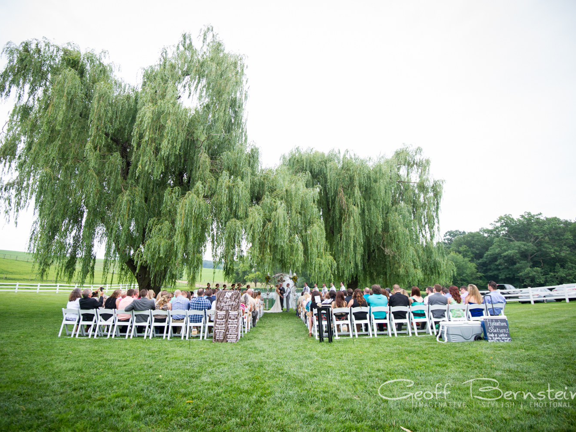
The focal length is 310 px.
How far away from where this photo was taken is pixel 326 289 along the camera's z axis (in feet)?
44.7

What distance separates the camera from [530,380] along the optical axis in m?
3.85

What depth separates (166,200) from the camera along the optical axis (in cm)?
1061

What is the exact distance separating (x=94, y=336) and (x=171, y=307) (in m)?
1.92

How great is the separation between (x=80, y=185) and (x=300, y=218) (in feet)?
25.3

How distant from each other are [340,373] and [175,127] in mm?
9455

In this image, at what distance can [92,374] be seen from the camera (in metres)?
4.19

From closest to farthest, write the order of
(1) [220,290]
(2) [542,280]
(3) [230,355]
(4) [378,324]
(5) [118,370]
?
(5) [118,370]
(3) [230,355]
(1) [220,290]
(4) [378,324]
(2) [542,280]

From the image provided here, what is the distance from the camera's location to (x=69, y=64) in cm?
1082

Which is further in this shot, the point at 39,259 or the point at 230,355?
the point at 39,259

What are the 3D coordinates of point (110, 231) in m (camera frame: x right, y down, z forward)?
(-6.06, 0.52, 10.31)

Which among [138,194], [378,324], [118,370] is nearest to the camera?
[118,370]

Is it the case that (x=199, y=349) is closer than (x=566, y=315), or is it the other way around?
(x=199, y=349)

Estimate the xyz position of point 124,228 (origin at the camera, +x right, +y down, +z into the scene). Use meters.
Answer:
(-5.48, 0.43, 10.15)

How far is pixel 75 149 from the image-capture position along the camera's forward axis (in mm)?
10154

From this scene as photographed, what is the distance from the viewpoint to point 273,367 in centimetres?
482

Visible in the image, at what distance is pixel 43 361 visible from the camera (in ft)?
15.4

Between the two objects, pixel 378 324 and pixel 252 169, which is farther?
pixel 252 169

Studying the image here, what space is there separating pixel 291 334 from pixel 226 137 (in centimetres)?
783

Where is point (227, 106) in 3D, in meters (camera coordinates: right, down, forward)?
(-2.42, -4.36, 12.19)

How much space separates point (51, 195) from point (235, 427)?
10.1 m

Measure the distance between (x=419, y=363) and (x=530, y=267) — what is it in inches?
2082

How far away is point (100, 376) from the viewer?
4.09 metres
